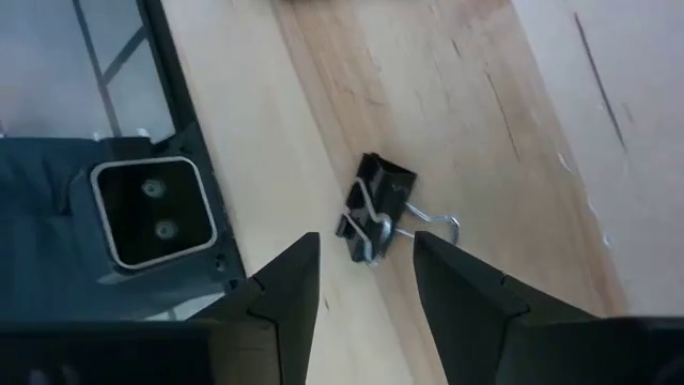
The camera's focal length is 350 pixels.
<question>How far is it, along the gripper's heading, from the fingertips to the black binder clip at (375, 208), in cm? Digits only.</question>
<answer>0.8</answer>
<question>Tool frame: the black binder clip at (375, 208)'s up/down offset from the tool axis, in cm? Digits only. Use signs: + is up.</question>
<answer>1.1</answer>
